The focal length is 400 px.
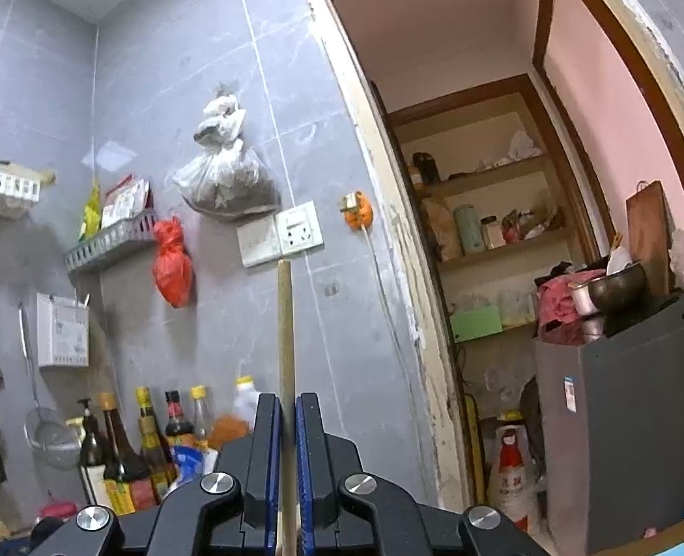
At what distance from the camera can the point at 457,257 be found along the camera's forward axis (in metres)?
1.952

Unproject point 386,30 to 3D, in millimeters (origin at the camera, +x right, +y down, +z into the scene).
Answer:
(269, -1247, 1744)

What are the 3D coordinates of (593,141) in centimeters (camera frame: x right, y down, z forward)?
(112.8, -60.2, 144.2)

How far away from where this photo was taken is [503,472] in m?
1.419

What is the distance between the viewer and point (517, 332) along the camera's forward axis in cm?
180.6

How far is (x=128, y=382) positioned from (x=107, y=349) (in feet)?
0.325

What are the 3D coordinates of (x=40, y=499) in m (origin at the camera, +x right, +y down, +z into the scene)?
(-0.623, 0.471, 0.569)

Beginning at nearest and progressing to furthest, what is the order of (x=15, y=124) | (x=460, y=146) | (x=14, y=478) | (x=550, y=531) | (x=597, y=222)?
(x=14, y=478)
(x=15, y=124)
(x=550, y=531)
(x=597, y=222)
(x=460, y=146)

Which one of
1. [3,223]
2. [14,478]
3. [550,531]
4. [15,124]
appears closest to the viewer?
[14,478]

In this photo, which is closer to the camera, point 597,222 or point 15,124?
point 15,124

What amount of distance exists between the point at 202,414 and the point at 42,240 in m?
0.587

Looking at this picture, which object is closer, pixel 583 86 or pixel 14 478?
pixel 14 478

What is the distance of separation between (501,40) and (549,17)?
0.655m

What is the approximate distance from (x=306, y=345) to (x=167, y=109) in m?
0.711

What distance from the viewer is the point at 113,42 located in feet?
3.443

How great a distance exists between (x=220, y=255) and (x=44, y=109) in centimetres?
72.8

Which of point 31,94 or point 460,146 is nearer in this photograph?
point 31,94

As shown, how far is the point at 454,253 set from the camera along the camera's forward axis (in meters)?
1.956

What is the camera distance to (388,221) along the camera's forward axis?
73.4cm

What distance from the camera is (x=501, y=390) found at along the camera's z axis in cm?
174.8

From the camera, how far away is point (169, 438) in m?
0.746

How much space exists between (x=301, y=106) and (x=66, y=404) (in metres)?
0.857

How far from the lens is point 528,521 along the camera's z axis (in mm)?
1337
